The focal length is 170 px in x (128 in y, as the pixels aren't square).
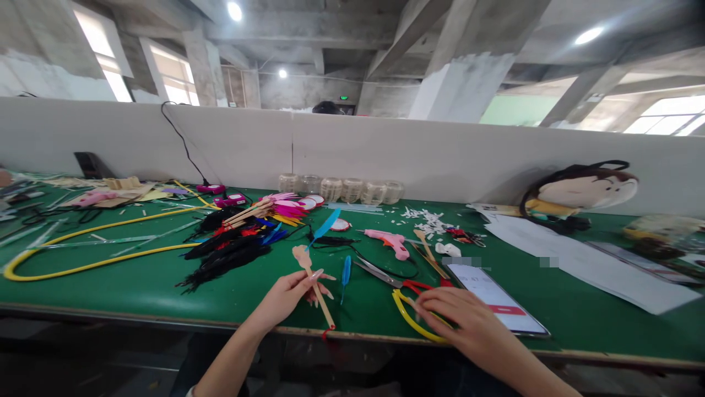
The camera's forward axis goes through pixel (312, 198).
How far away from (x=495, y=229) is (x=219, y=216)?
866 millimetres

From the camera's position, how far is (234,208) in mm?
557

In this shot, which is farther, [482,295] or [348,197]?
[348,197]

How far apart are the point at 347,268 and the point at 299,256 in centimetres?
12.6

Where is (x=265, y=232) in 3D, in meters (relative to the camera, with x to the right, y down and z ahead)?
(-0.127, 0.121, 0.463)

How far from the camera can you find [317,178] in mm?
686

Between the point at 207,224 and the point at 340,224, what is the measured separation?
15.07 inches

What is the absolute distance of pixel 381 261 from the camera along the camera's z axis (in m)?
0.398

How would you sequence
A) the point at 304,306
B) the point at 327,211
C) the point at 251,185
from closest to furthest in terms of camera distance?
the point at 304,306 → the point at 327,211 → the point at 251,185

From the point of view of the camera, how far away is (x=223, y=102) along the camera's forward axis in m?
4.148

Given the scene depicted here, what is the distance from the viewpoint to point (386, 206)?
2.274 feet

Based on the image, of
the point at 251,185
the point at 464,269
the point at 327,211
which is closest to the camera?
the point at 464,269

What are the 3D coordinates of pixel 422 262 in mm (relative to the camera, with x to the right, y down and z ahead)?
(252, 196, 398)

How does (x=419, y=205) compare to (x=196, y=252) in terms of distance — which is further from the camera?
(x=419, y=205)

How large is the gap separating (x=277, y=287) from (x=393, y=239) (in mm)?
327

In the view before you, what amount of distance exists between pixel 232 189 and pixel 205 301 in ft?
1.956

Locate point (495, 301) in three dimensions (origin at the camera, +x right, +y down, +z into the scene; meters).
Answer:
(0.326, 0.244, 0.310)

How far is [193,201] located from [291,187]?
36.3 cm

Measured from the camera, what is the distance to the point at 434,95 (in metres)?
1.670

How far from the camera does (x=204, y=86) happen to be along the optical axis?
3.405 m

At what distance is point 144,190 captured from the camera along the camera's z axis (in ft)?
2.279

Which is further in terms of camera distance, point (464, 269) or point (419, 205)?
point (419, 205)

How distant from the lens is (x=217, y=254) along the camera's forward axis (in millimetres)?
383
